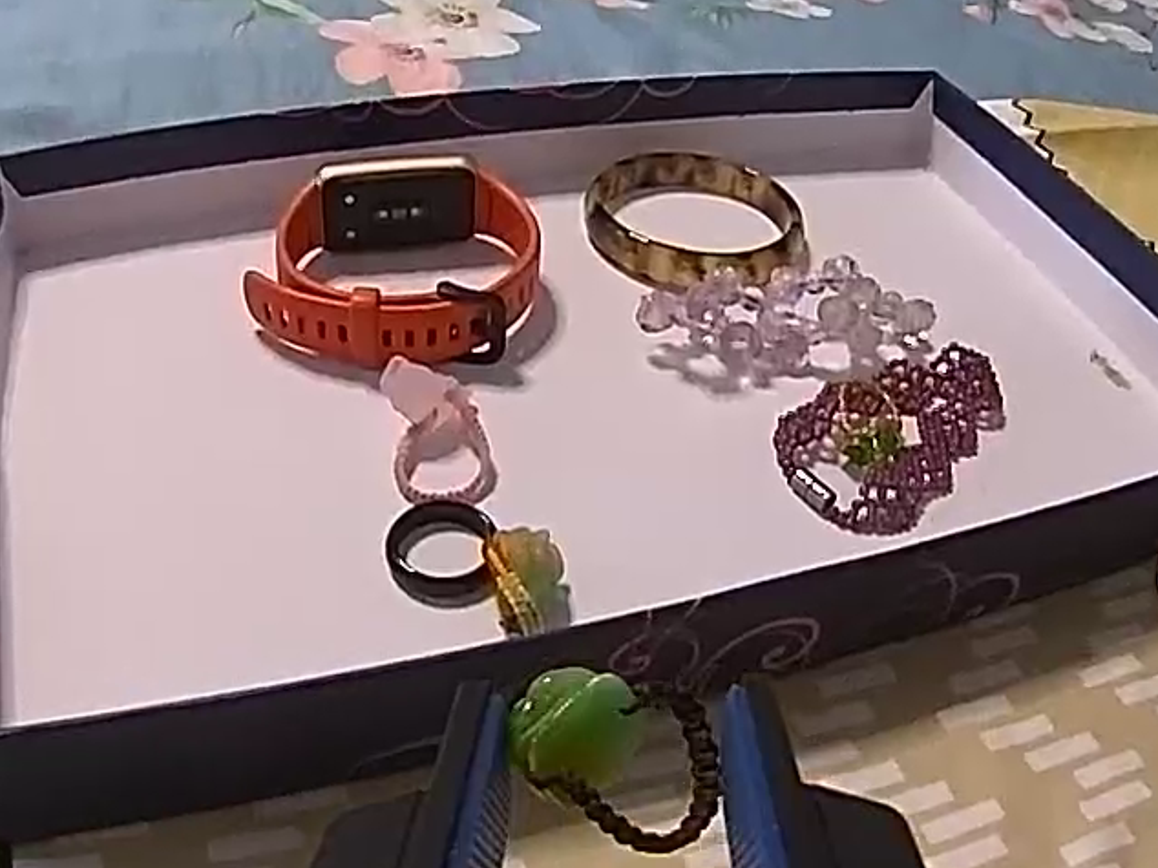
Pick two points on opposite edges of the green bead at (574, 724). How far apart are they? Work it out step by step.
Real size ≈ 1.3 cm
Endpoints: (569, 782), (580, 667)
Size in pixels = sqrt((580 - 569)^2 + (782 - 667)^2) = 116 px
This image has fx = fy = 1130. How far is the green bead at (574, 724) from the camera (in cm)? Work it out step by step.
Depth = focal length * real size / size in pixels = 1130 * 1.3 / 116 = 12.7 cm
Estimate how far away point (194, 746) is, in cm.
15.9
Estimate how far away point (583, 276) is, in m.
0.296
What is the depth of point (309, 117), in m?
0.296
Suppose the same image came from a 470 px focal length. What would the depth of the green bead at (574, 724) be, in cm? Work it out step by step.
Depth = focal length * real size / size in pixels = 470 * 1.3 / 116 = 5.3 cm
